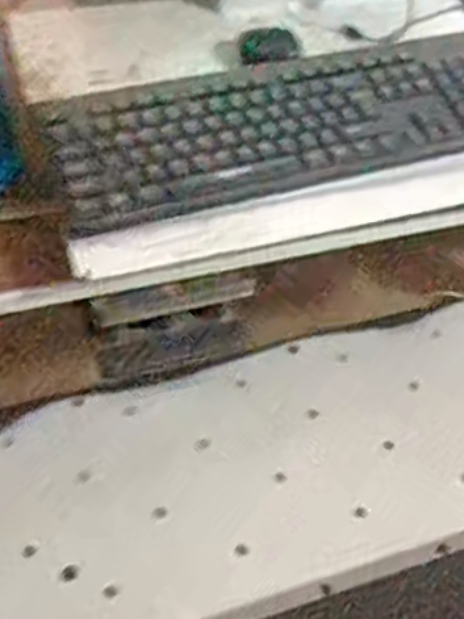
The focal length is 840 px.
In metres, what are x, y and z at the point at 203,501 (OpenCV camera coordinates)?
(-0.022, 0.152, 0.681)

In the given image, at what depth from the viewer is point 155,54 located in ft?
2.55

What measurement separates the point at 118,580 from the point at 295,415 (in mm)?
201

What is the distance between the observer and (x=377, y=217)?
2.348 ft

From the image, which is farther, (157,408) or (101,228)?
(157,408)

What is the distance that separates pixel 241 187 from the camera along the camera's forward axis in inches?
26.87

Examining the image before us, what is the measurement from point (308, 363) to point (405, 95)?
10.24 inches

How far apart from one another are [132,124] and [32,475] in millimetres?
294

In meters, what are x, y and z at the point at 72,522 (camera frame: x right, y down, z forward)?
(-0.122, 0.164, 0.669)

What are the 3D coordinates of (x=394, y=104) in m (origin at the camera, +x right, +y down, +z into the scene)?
(0.145, -0.183, 0.735)

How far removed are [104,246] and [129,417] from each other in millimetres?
161

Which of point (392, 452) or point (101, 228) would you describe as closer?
point (101, 228)

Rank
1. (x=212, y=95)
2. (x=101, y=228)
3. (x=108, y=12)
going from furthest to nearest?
(x=108, y=12)
(x=212, y=95)
(x=101, y=228)

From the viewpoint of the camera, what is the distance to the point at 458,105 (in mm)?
748

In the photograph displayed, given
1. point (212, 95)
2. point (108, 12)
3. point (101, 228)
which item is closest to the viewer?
point (101, 228)

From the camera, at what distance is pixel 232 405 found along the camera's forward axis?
2.425 ft

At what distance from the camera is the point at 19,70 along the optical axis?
754mm

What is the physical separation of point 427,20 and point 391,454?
0.43 m

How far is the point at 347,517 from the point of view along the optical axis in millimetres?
677

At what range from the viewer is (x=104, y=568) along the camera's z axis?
2.126ft

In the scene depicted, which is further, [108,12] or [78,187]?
[108,12]

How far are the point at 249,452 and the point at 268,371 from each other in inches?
3.52

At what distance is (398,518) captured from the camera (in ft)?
2.23
